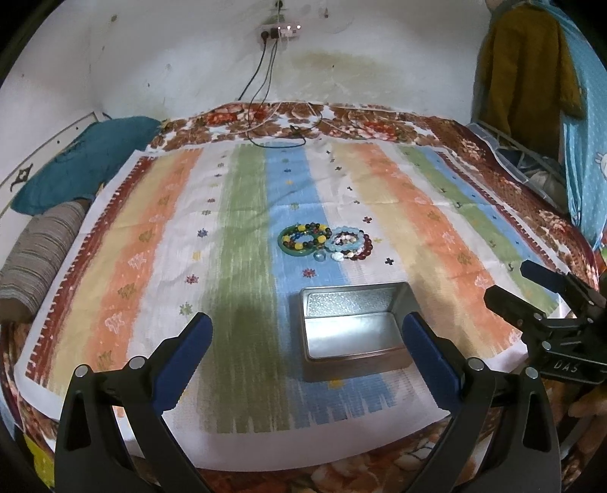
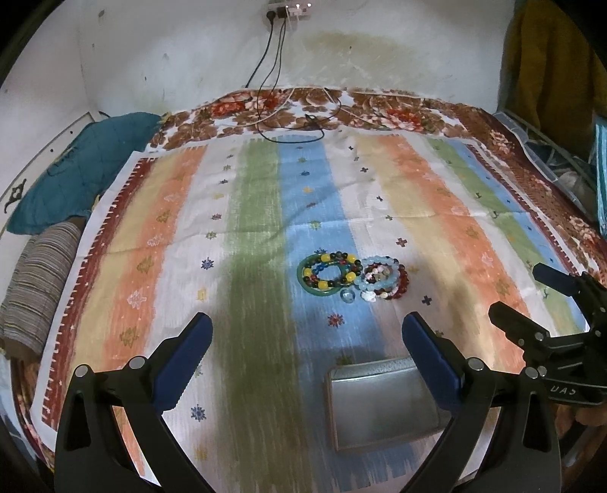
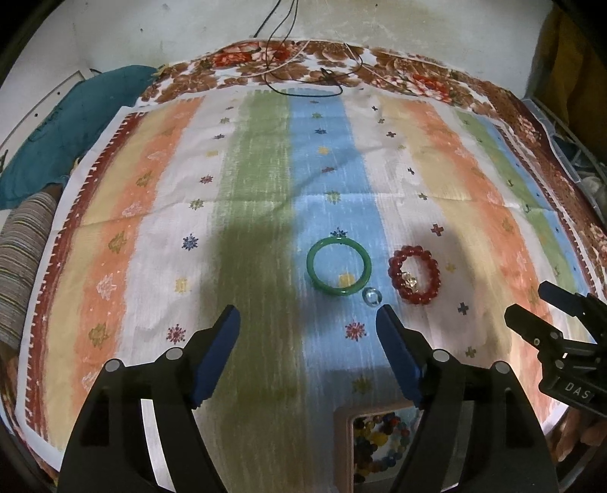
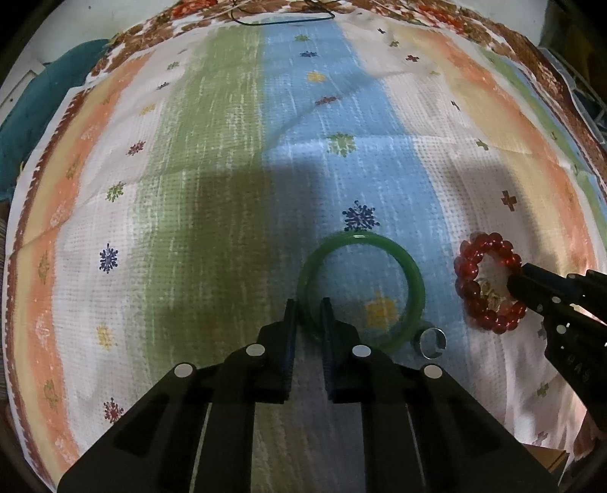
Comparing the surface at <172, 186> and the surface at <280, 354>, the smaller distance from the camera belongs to the surface at <280, 354>.
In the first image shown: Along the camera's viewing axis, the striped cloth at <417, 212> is 0.512 m out.
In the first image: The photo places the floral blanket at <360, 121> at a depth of 0.903 m.
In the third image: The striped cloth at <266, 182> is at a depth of 0.326 m.
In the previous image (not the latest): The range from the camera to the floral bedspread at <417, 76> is 0.578 m.
